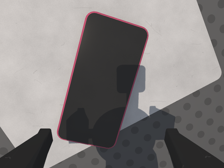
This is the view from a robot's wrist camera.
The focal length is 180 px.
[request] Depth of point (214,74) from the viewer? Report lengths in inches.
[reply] Approx. 9.3 inches
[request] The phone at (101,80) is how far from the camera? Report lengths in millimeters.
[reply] Approx. 212 millimeters
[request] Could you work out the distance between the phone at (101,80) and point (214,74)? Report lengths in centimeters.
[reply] Approx. 15.3 centimeters
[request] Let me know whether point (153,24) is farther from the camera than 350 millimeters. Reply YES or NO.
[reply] NO
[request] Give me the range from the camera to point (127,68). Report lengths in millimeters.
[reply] Approx. 213 millimeters
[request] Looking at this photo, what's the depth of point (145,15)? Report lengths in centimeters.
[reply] Approx. 21.3 centimeters
